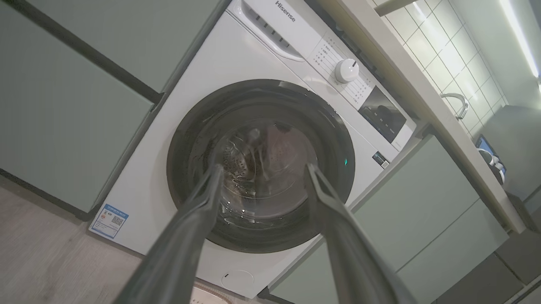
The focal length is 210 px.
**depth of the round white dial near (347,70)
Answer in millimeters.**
501 mm.

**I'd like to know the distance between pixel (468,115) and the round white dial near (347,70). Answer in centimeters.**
134.5 cm.

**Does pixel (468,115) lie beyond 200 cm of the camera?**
No.

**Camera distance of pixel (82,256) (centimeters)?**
54.5 cm.

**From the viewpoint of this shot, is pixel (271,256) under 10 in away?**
No.

